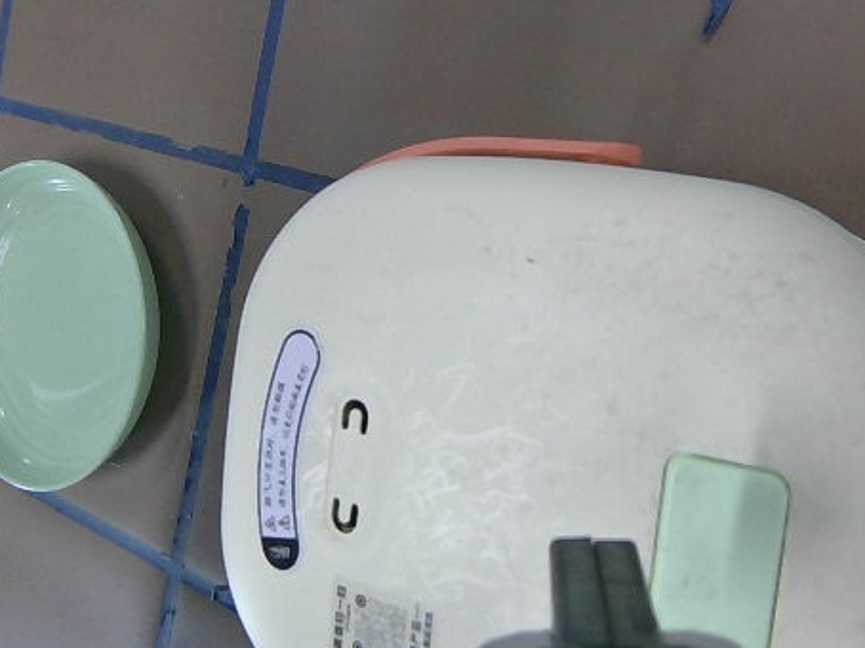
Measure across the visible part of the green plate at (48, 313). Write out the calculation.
True size: about 19.6 cm
Opposite edges: (47, 162), (47, 488)
Size in pixels = 488 - 162 = 326 px
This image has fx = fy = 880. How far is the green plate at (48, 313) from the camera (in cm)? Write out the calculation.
Depth = focal length * true size / size in pixels = 880 * 19.6 / 326 = 52.9 cm
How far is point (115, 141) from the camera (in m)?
0.533
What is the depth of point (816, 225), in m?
0.192
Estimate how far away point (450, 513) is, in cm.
20.8
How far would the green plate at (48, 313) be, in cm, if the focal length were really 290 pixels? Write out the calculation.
Depth = focal length * true size / size in pixels = 290 * 19.6 / 326 = 17.4 cm
